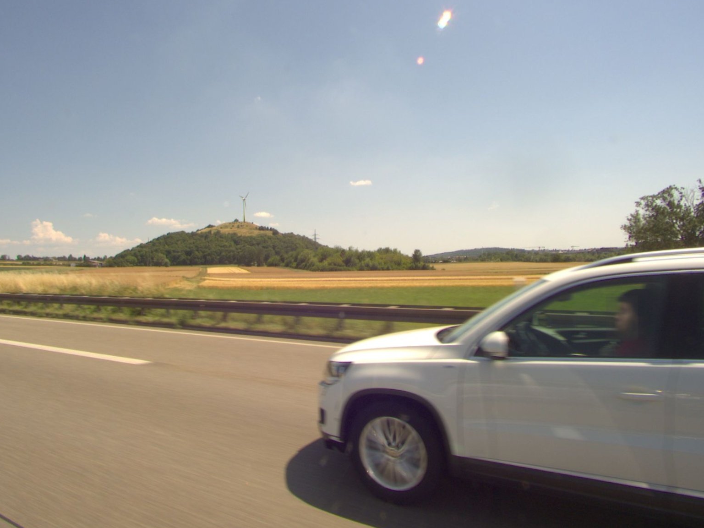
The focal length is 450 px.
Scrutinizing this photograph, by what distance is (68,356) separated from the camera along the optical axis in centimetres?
835

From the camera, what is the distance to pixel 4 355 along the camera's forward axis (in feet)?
27.5

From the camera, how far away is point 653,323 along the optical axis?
2.37 metres

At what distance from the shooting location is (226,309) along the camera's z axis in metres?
12.8

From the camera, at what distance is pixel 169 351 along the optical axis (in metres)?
9.01

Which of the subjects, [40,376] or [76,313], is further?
[76,313]

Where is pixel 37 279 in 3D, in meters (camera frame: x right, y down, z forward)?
(-19.69, 0.89, 26.99)

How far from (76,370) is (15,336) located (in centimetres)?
560

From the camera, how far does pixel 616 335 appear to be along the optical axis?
255cm

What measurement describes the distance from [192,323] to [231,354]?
5.05 meters

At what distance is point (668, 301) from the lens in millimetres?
2513

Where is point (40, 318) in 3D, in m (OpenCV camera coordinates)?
(-11.46, 1.94, 15.87)

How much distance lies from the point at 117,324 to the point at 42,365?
727 centimetres

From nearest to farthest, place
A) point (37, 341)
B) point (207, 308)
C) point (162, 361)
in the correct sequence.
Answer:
point (162, 361) → point (37, 341) → point (207, 308)

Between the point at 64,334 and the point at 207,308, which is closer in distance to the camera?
the point at 64,334

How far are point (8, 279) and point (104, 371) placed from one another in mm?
27948

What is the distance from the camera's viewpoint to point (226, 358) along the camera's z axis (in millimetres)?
8319

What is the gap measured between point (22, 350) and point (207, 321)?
199 inches

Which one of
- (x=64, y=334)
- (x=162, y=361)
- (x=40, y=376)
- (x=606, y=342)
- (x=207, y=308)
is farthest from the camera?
(x=207, y=308)

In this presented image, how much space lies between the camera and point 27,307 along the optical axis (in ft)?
60.9

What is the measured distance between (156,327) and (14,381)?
7433 mm

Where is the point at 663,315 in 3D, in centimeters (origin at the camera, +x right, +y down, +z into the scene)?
(163, 26, 246)

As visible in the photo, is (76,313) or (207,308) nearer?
(207,308)
